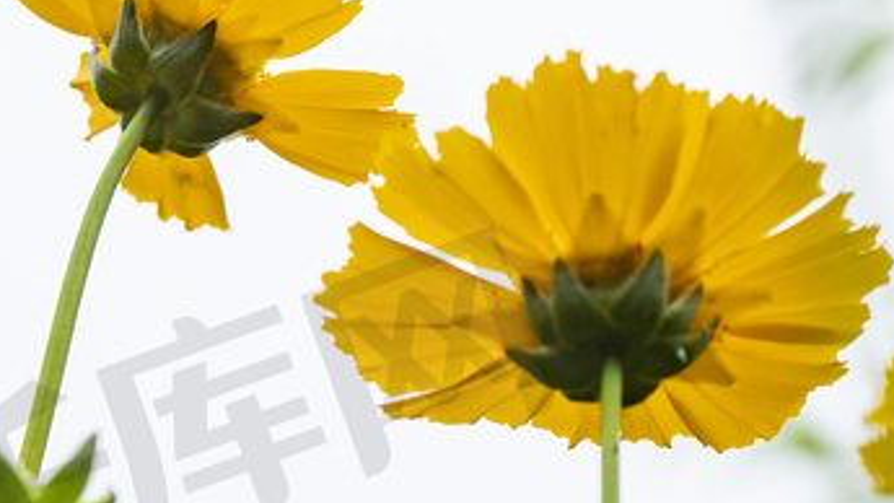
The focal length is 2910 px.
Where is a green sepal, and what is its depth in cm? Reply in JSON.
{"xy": [610, 330], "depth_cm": 28.2}
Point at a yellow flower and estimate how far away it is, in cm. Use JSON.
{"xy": [605, 265], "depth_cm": 28.3}
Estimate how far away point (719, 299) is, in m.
0.286
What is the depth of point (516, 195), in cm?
28.0
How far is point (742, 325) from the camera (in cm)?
29.0
